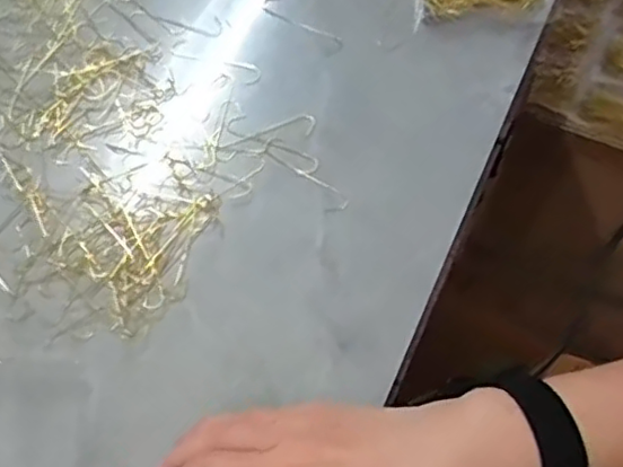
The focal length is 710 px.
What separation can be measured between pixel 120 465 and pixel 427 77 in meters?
0.294

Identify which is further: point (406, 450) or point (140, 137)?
point (140, 137)

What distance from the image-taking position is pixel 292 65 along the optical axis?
0.457m

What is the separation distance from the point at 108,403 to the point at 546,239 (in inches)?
20.16

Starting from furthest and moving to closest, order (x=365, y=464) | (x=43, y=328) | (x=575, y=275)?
(x=575, y=275) → (x=43, y=328) → (x=365, y=464)

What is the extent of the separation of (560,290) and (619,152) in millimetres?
321

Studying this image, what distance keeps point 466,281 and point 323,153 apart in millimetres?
505

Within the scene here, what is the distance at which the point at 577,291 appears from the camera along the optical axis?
806 mm

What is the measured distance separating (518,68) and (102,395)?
1.050 feet

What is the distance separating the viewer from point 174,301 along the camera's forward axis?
38.7 cm

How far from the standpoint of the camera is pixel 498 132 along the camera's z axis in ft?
1.462

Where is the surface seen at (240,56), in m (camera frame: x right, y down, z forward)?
(-0.047, -0.116, 0.465)

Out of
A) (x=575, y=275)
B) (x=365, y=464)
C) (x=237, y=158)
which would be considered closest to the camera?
(x=365, y=464)

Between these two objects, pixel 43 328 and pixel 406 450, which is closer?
pixel 406 450

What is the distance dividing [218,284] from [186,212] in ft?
0.162

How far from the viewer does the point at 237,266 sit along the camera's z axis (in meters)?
0.399

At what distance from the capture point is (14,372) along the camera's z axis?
1.205 ft

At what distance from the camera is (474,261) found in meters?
0.841

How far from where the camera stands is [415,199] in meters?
0.421

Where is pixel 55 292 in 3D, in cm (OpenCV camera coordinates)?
(-14.5, 3.3, 38.9)

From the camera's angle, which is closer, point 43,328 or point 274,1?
point 43,328

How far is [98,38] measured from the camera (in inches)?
18.48

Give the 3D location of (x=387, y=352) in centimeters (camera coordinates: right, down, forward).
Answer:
(4.0, 6.4, 38.4)
